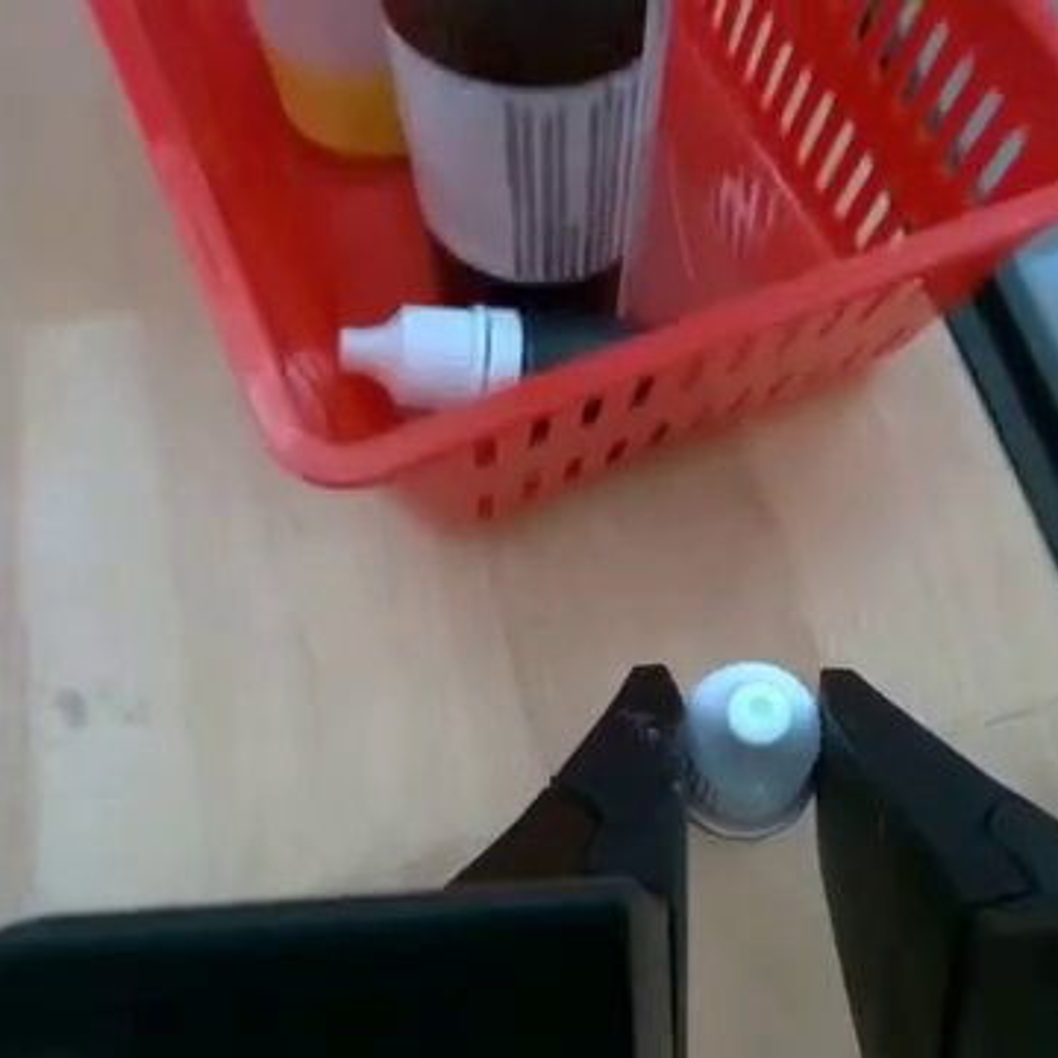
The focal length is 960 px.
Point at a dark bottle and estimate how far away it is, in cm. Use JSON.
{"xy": [527, 74], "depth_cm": 10.7}
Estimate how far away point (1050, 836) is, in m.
0.067
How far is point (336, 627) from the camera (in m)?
0.144
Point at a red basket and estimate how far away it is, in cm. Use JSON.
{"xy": [880, 145], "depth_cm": 15.7}
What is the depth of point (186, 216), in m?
0.101
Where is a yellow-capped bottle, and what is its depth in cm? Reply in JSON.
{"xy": [339, 77], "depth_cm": 15.3}
